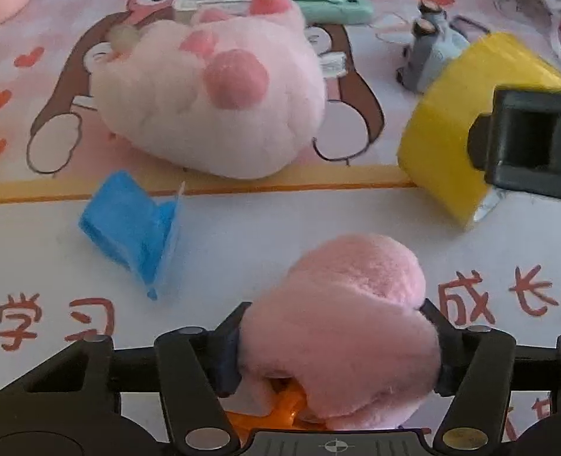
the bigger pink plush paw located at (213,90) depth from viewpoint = 15 centimetres
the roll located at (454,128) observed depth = 15 centimetres
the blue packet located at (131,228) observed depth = 17 centimetres
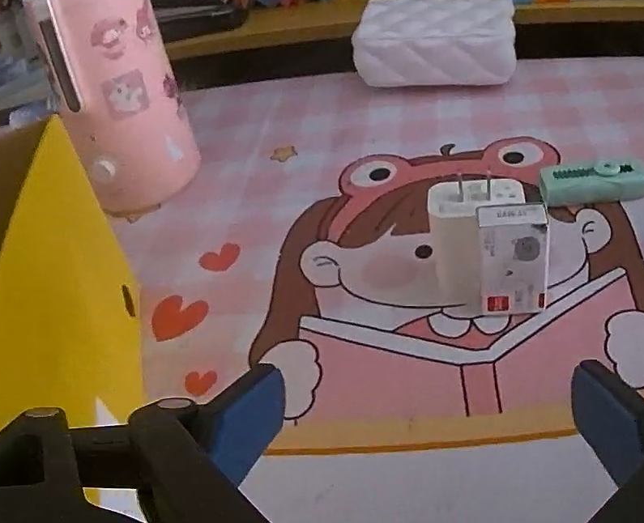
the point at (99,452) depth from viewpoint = 9 centimetres
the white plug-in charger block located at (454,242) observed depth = 26 centimetres
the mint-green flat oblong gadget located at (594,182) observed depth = 31 centimetres
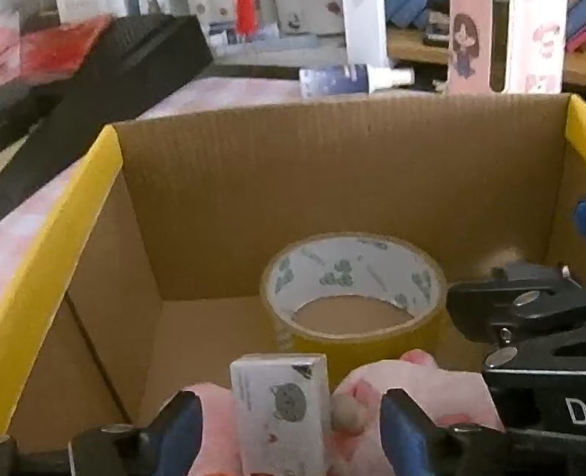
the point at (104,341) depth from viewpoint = 23 centimetres
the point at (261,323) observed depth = 30 centimetres
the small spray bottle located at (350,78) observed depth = 54 centimetres
